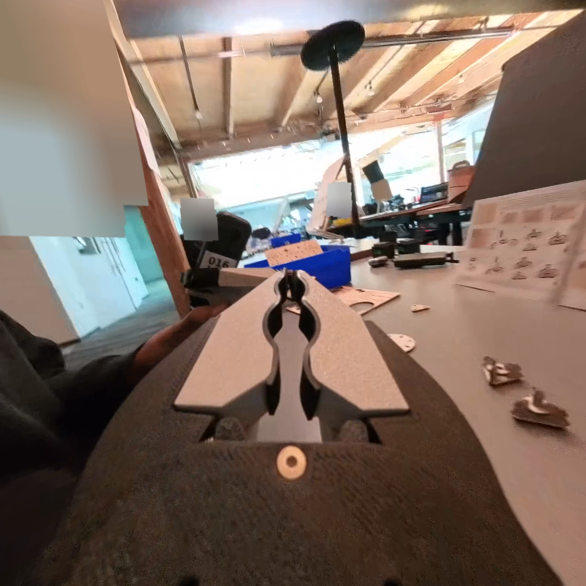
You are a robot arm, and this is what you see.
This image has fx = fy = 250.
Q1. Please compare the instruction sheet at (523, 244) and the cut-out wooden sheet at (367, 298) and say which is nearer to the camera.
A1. The closer one is the instruction sheet.

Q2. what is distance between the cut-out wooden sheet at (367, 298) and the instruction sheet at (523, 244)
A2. It comes to 26.5 cm.

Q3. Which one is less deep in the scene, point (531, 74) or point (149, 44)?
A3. That's point (531, 74).

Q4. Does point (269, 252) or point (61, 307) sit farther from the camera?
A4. The farther one is point (61, 307).

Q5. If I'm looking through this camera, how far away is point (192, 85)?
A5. It's roughly 411.4 cm from the lens.

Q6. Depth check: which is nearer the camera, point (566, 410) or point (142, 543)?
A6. It looks like point (142, 543) is nearer.

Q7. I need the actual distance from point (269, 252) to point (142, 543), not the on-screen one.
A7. Best guess: 80.1 cm.

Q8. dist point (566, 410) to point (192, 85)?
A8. 563.5 cm

